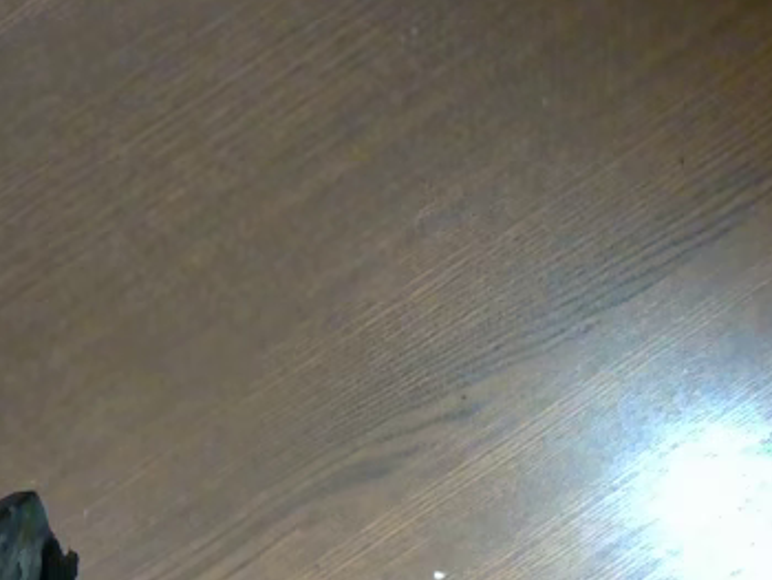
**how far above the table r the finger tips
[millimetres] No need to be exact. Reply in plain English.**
The tool tip's height over the table is 254 millimetres.

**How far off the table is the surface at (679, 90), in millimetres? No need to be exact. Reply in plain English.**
The surface at (679, 90) is 0 millimetres above the table.

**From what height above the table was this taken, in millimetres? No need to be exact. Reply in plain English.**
The lens's height over the table is 348 millimetres.

